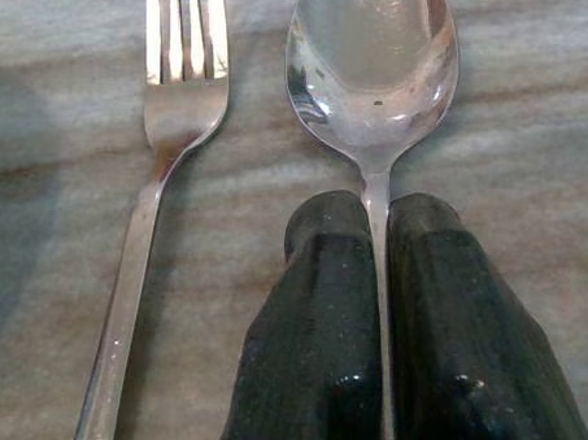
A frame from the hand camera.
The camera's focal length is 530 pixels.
Can you see whether the point at (x=161, y=338) or the point at (x=173, y=155) is farther from the camera?
Options: the point at (x=173, y=155) | the point at (x=161, y=338)
the point at (x=173, y=155)
Give the depth of the spoon at (x=371, y=34) relative to the camera.
Options: 12cm | 6cm | 27cm
12cm
How far away does the point at (x=196, y=264) sit from the point where this was shot?
Options: 21cm | 10cm
10cm
Guess how far the point at (x=416, y=199) is from the lens.
Options: 10cm | 21cm | 43cm
10cm
How far away from the viewer does the point at (x=509, y=279) sit?
Options: 2cm | 3cm | 9cm | 5cm
9cm
Can you tell how far the point at (x=445, y=110) is from the camera?
Options: 12cm | 25cm | 54cm
12cm
Any idea how far the spoon at (x=371, y=34) is from the point at (x=416, y=199) in centimetres?
5cm
